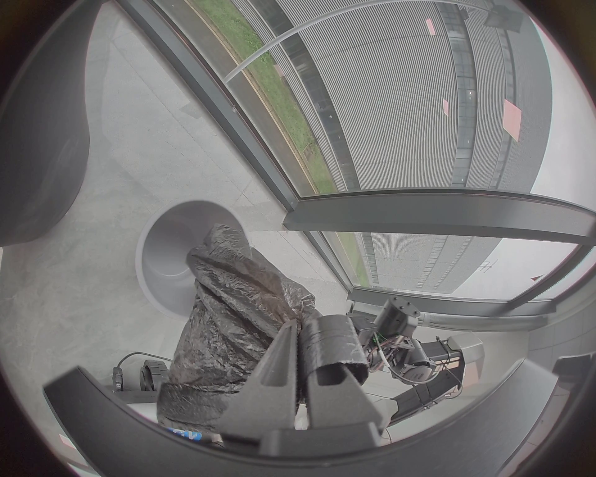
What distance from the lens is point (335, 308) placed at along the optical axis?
1507 mm

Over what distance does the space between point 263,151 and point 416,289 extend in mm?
1717

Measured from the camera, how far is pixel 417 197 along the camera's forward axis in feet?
1.701

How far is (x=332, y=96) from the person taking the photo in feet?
1.227

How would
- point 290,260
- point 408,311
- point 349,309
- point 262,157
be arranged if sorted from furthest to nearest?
point 349,309 → point 290,260 → point 262,157 → point 408,311

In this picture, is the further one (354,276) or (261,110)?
(354,276)

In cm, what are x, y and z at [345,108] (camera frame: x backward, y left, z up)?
(-39.7, -14.4, 39.8)

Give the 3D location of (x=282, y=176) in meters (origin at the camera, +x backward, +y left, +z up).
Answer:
(-0.711, 0.071, 0.290)

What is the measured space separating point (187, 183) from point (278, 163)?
0.394 m

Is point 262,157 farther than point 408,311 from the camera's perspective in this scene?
Yes

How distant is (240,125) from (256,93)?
130 mm

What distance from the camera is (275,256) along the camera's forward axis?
2.528 feet

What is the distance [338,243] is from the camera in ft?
3.581

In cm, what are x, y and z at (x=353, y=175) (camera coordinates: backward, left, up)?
(-60.9, -22.6, 25.7)

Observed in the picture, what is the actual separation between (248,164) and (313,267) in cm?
76.2

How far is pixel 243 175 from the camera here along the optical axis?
58.9 centimetres

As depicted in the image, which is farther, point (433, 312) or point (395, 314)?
point (433, 312)

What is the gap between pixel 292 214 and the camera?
792mm

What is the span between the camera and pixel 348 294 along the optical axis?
1.817m

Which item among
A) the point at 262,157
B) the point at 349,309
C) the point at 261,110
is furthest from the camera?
the point at 349,309

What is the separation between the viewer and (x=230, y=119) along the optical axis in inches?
18.16

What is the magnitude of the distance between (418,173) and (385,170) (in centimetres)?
12.8

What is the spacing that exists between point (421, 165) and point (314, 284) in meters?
0.939
